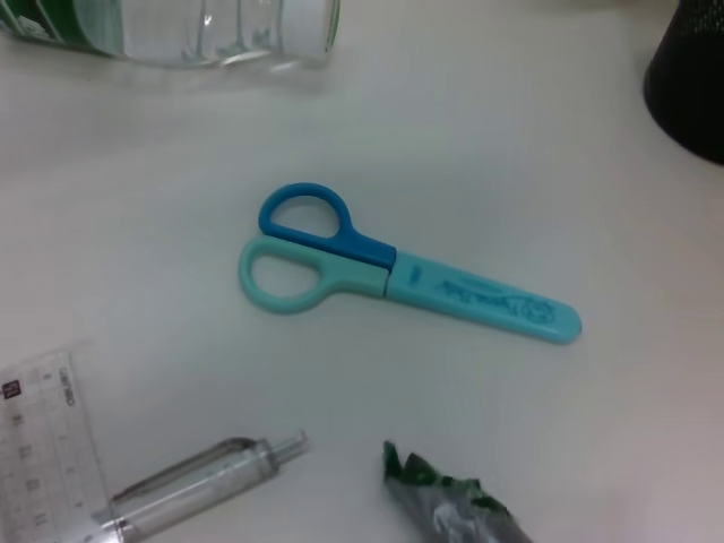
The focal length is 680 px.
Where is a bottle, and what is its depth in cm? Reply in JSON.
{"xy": [205, 27], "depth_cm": 29.3}
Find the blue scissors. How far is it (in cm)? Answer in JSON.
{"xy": [396, 268], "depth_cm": 24.7}
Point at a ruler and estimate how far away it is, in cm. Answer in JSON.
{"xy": [45, 432], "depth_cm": 20.5}
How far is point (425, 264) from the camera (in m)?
0.25
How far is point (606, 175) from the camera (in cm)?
28.3
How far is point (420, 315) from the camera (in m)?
0.24
